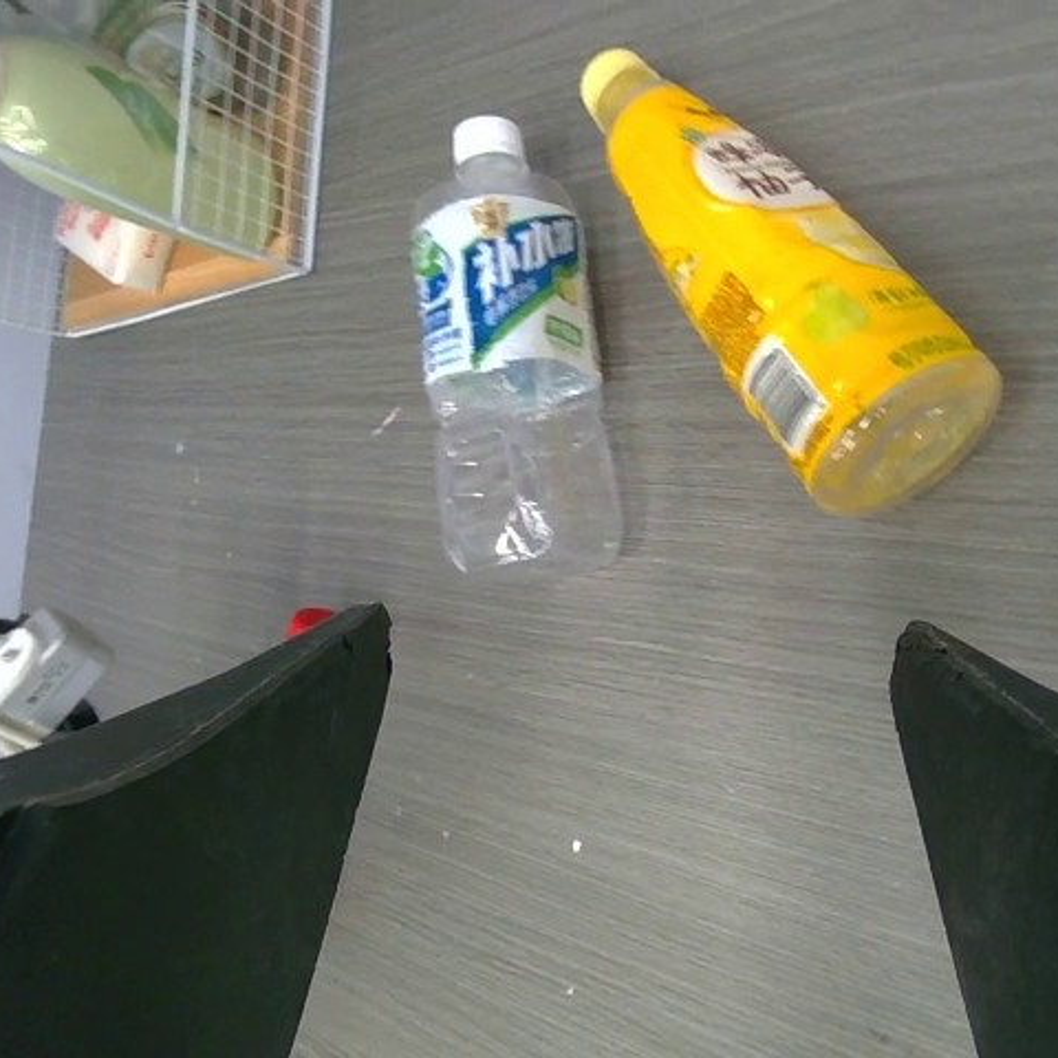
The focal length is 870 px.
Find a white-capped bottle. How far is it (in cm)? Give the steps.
Location: (512, 375)
Edges: (422, 354), (593, 333)
Apparent span = sqrt((593 - 422)^2 + (354 - 333)^2) = 172 px
True span ≈ 7.0 cm
Distance from the camera = focal length * true span / apparent span = 870 * 7.0 / 172 = 35.4 cm
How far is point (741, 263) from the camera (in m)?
0.272
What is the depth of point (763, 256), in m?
0.268
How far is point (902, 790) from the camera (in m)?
0.299
